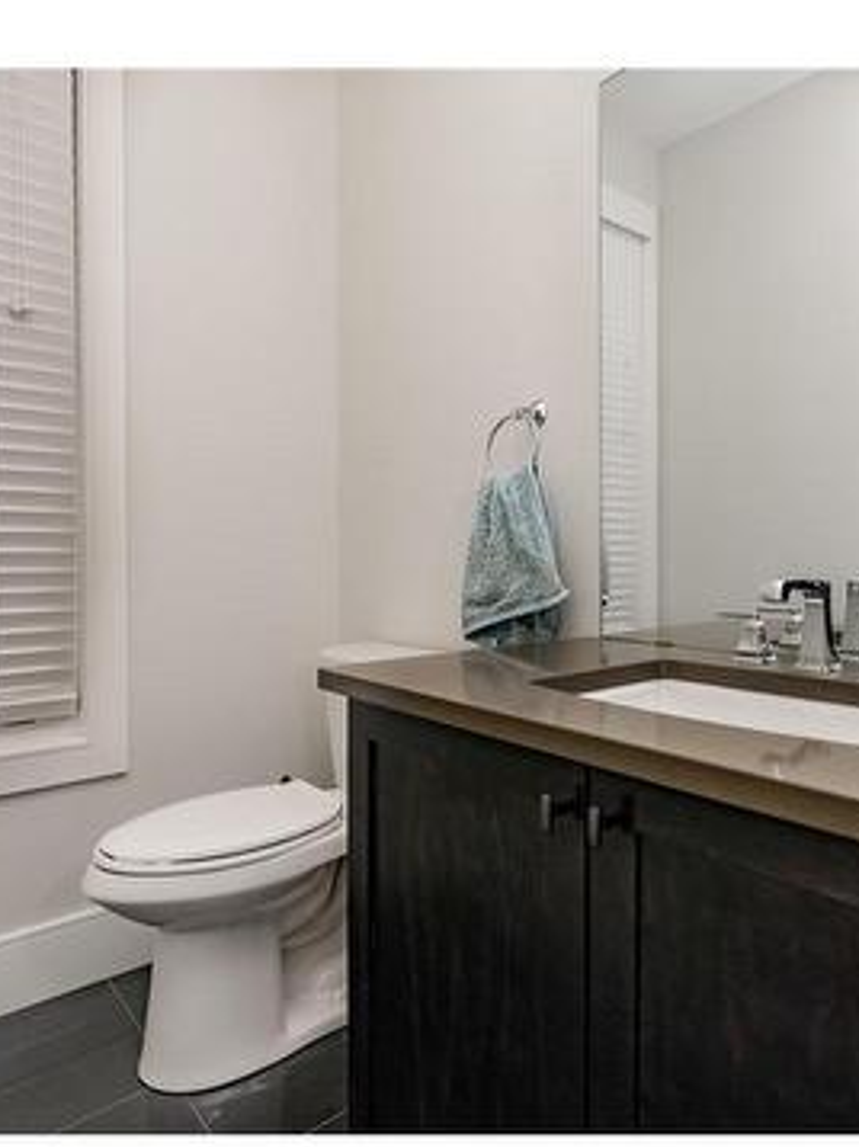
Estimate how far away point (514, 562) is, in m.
1.57
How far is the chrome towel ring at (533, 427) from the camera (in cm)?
166.8
